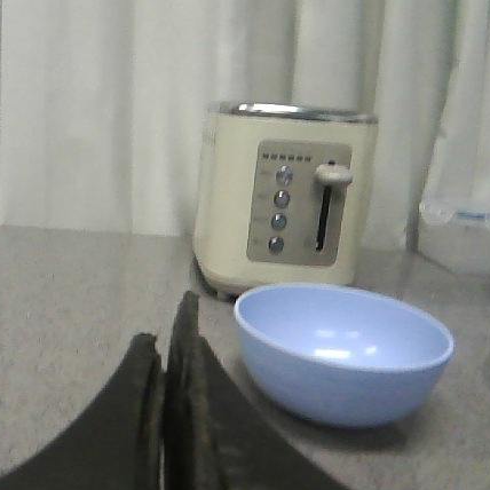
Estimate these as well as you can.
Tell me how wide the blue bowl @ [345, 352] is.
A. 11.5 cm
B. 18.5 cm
A.
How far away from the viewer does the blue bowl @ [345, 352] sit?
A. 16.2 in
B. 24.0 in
A.
